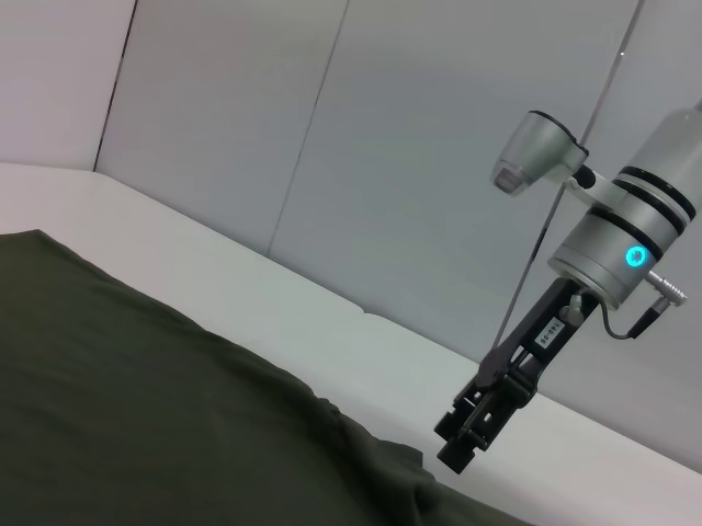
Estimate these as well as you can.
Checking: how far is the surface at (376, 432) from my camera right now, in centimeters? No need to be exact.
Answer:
60 cm.
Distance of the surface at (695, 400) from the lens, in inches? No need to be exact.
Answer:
30 in.
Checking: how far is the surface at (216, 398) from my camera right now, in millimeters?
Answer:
545 mm.
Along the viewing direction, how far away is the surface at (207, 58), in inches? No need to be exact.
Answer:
41 in.
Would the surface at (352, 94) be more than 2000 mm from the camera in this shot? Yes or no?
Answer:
No.
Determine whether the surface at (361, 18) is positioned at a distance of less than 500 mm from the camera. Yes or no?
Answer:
No.
